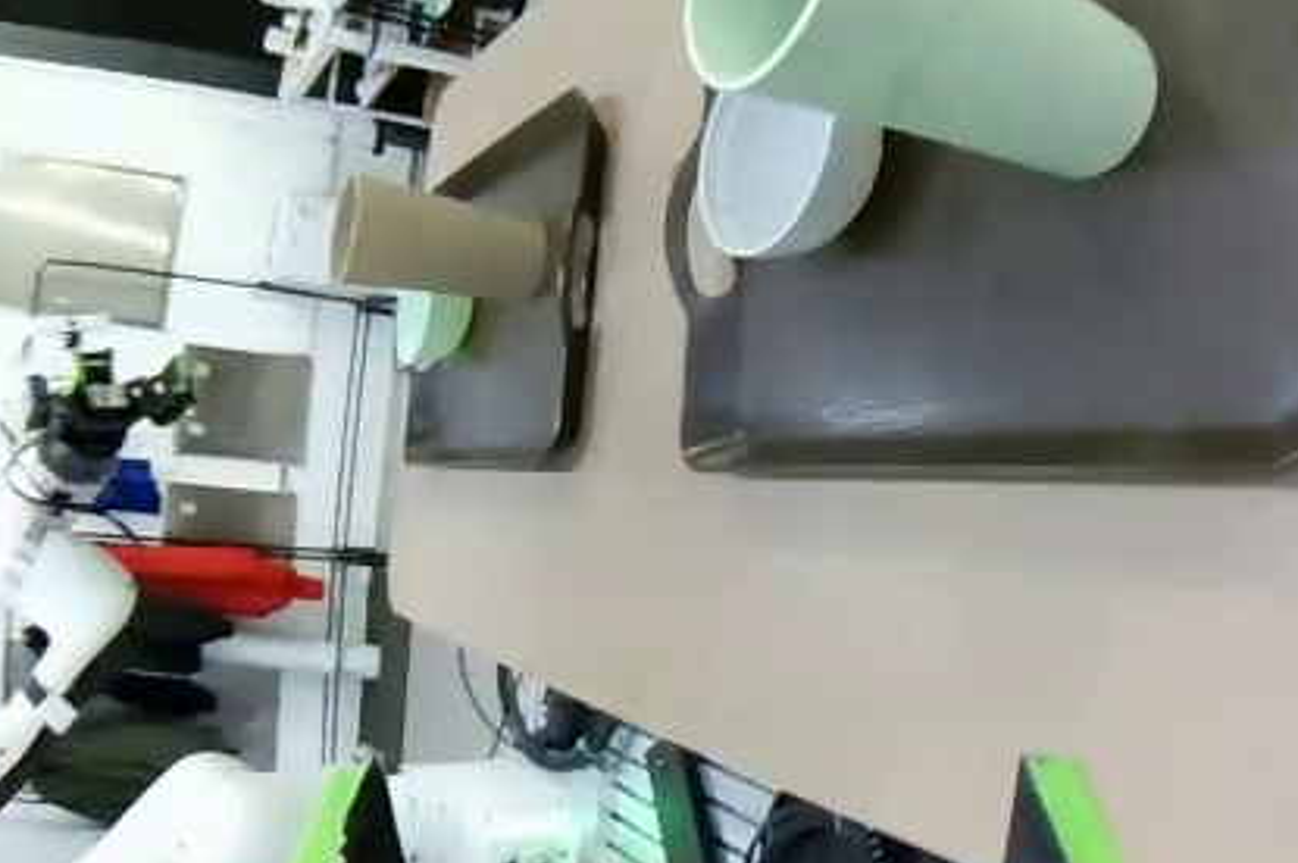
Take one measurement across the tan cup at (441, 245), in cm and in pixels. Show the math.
True size ≈ 7.2 cm
Opposite edges: (437, 291), (447, 198)
Size in pixels = √((447 − 437)² + (291 − 198)²) = 94 px
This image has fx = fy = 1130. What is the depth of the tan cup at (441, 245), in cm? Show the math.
Distance = focal length × true size ÷ size in pixels = 1130 × 7.2 ÷ 94 = 86.6 cm
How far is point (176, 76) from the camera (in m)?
3.886
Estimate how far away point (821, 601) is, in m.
0.547
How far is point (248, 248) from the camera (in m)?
4.057
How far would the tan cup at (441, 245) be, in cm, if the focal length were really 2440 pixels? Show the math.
Distance = focal length × true size ÷ size in pixels = 2440 × 7.2 ÷ 94 = 186.9 cm
